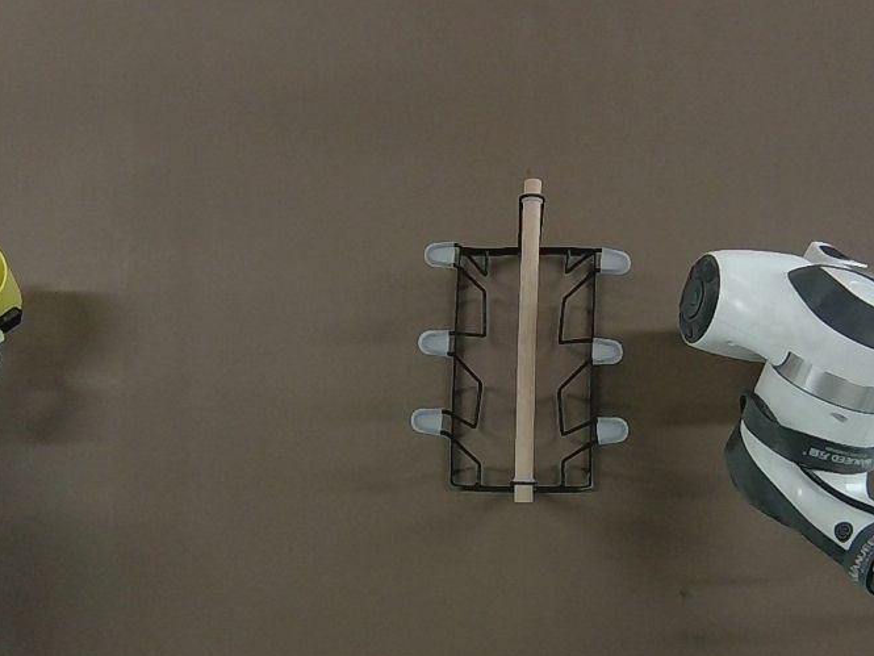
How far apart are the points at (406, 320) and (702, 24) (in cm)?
41.5
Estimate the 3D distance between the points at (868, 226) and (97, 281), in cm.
74.6
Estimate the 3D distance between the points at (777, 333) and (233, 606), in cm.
55.0
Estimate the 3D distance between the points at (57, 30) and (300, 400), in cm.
44.4
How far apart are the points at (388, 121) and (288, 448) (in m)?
0.333
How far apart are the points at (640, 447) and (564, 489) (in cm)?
8.2
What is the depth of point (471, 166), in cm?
88.3
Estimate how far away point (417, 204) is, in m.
0.879
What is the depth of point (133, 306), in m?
0.857
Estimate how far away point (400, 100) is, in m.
0.887
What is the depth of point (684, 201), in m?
0.880
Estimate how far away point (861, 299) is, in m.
0.607
